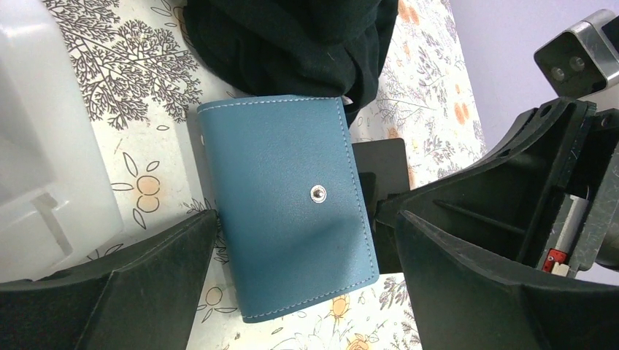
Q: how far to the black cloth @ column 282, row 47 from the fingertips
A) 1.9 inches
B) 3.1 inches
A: B
